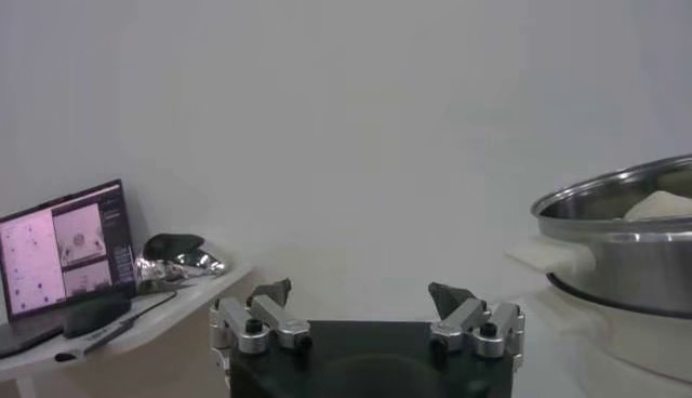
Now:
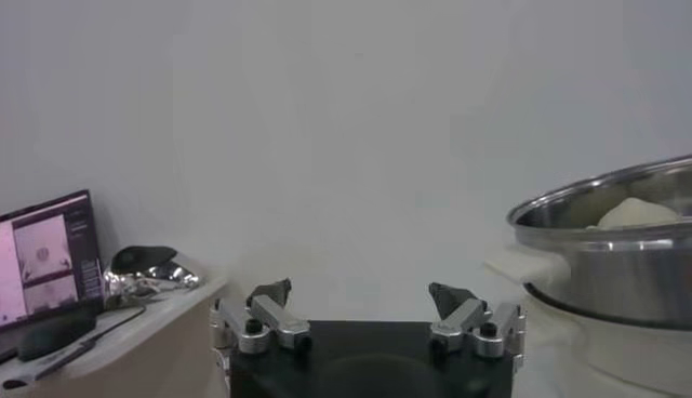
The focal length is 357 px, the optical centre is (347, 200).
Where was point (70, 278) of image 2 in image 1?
[105, 263]
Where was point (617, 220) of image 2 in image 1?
[645, 212]
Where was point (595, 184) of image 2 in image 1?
[622, 177]
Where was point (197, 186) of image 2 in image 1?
[223, 177]
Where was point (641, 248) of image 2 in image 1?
[669, 239]
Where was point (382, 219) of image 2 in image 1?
[403, 210]
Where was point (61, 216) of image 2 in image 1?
[95, 205]
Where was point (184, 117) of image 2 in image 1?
[210, 109]
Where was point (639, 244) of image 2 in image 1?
[667, 236]
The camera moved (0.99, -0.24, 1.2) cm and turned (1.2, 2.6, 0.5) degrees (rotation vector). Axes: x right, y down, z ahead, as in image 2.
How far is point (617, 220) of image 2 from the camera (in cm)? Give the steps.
In image 1: (645, 212)
Lens distortion: small
Corrected for the turn = (645, 212) rotated by (-1.2, -2.6, -0.5) degrees = (619, 216)
Parallax in y = 216 - 220 = -4 px, too small to triangulate
Depth by eye ~ 41.1 cm
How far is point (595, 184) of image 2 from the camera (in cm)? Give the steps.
In image 1: (622, 177)
Lens distortion: small
Corrected for the turn = (622, 177) rotated by (-1.2, -2.6, -0.5) degrees = (597, 183)
Parallax in x = 597 - 595 = 2 px, too small to triangulate
Depth by eye ~ 44.3 cm
